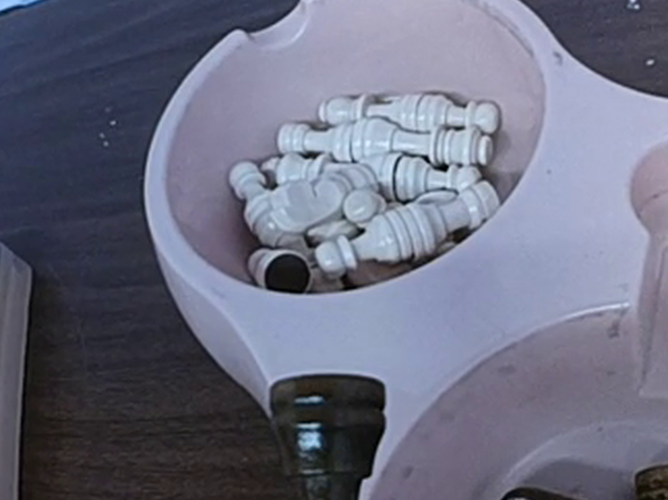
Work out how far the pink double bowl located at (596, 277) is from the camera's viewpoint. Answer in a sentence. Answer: It's 0.156 m away.
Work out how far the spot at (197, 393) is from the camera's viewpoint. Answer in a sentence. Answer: It's 0.235 m away.
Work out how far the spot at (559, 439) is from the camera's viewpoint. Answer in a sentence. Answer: It's 0.177 m away.
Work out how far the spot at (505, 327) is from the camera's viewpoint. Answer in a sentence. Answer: It's 0.158 m away.
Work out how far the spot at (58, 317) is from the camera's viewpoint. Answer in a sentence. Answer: It's 0.272 m away.
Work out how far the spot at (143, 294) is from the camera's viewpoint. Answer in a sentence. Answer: It's 0.265 m away.
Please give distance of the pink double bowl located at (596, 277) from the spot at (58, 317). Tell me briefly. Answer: 0.210 m or so.
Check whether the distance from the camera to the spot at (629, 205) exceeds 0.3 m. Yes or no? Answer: no
